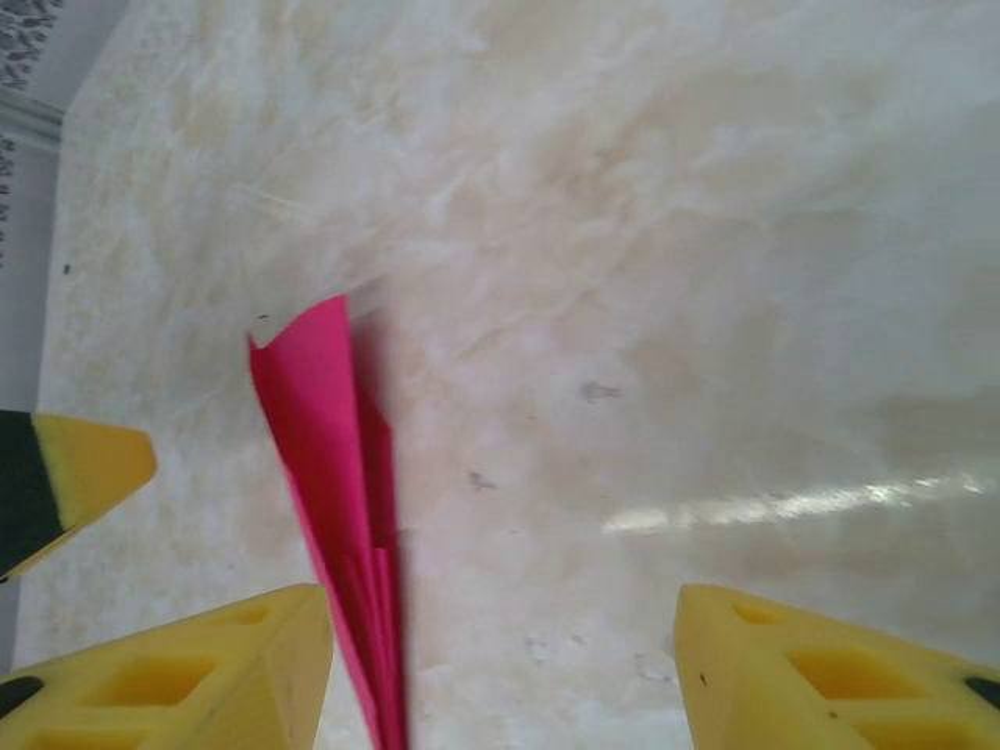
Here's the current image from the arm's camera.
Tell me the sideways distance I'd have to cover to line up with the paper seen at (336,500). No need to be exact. left: 6 cm
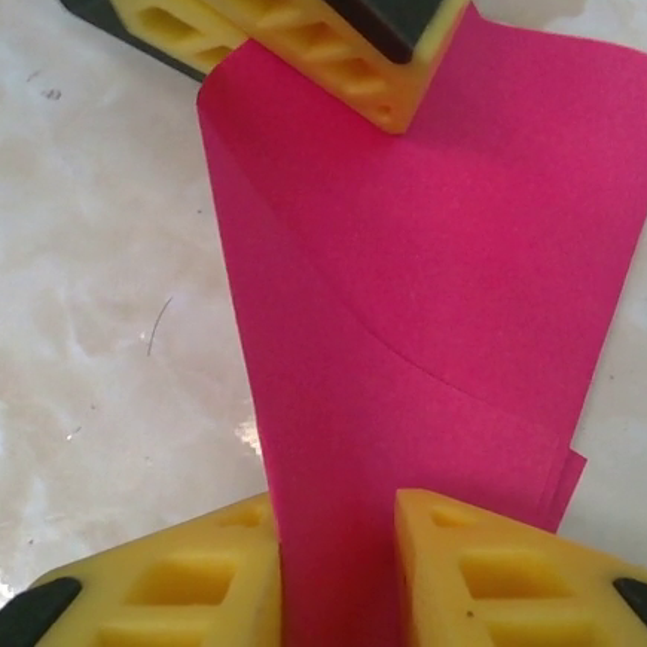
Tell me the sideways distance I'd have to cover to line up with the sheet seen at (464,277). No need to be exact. right: 2 cm
